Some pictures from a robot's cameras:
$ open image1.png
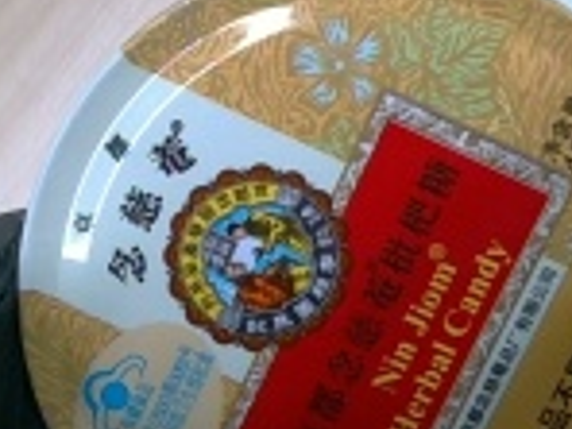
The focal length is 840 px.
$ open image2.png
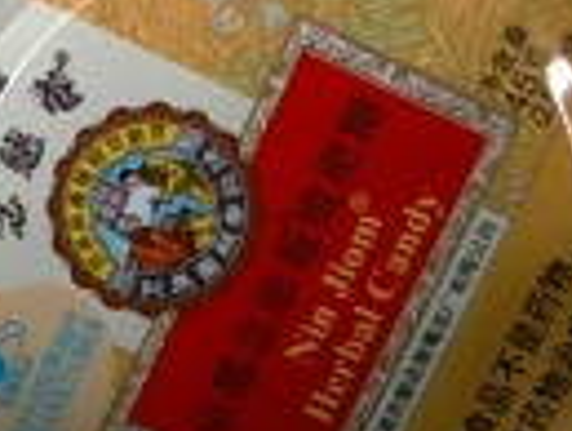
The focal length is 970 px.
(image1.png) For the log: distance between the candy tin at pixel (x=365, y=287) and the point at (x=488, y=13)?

The distance is about 2.9 cm.

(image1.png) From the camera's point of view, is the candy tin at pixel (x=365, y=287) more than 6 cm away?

Yes

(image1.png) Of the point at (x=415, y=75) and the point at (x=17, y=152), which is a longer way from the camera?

The point at (x=17, y=152) is the farther one.

